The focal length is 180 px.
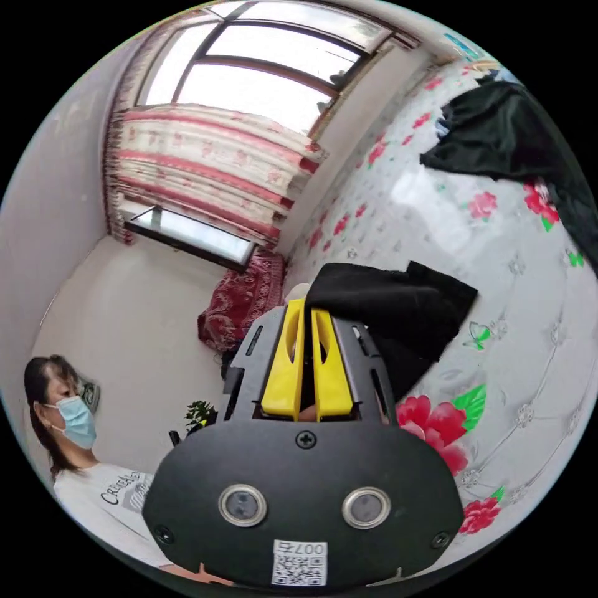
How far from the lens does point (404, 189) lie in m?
0.501

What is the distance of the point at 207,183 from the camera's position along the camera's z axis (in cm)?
124.7

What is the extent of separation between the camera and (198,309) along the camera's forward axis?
1.734 m

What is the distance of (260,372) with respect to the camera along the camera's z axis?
7.2 cm

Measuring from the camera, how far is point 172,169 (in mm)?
1101

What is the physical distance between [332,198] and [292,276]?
0.734 metres

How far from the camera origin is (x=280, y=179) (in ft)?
4.077

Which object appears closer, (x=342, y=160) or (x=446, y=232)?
(x=446, y=232)

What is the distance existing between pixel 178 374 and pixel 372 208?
1.861 metres

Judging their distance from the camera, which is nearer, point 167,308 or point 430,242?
point 430,242

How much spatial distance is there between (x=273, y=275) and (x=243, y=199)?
0.775 m

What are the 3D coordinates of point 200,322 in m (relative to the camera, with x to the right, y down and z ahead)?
(-0.932, 0.174, 1.541)

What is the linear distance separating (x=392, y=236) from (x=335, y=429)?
0.617 m

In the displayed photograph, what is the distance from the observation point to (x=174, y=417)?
105.6 centimetres

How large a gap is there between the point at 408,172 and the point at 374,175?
1.040 ft

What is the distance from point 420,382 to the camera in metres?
0.282

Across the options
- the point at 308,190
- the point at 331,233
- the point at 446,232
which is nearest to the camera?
the point at 446,232

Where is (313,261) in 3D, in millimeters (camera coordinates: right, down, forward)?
(108, -290, 1166)

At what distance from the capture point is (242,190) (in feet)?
4.316

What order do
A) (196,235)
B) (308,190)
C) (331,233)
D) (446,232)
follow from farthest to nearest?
(196,235) → (308,190) → (331,233) → (446,232)

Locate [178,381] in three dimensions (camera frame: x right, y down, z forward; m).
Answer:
(-1.053, 0.676, 1.258)

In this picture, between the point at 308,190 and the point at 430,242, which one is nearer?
the point at 430,242

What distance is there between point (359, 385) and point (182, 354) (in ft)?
5.908
